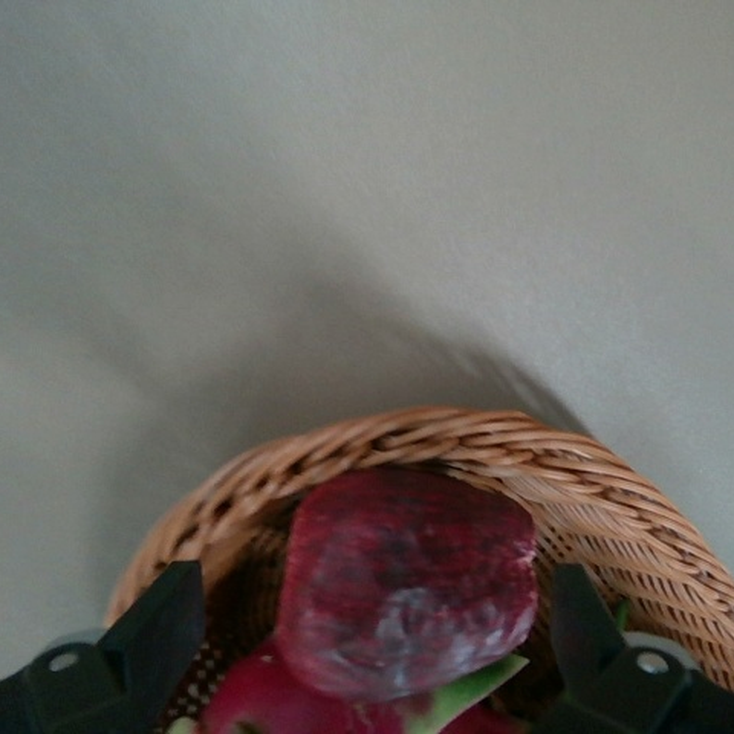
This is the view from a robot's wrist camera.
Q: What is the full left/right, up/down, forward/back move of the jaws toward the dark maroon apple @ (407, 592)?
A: Right: 0.3 inches, then up: 0.1 inches, then back: 0.1 inches.
